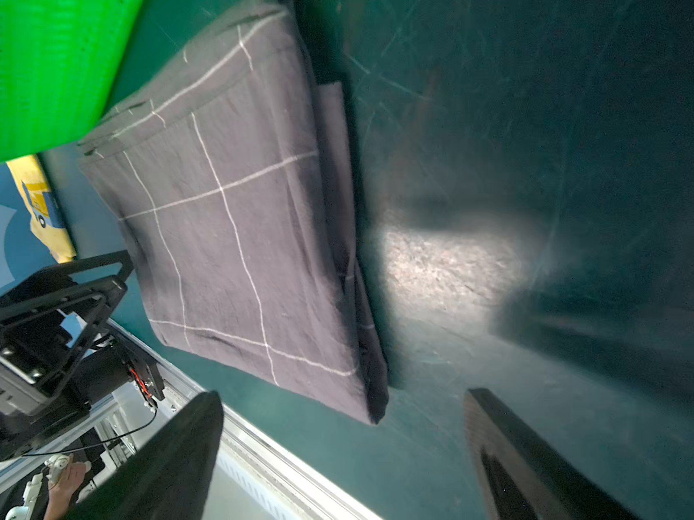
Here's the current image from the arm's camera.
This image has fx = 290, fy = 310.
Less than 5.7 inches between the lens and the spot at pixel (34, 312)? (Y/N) N
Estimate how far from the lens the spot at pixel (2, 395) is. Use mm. 182 millimetres
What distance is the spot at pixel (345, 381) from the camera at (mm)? 134 millimetres
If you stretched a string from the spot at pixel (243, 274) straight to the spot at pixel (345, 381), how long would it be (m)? 0.080 metres
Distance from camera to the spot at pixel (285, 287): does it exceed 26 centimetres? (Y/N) N
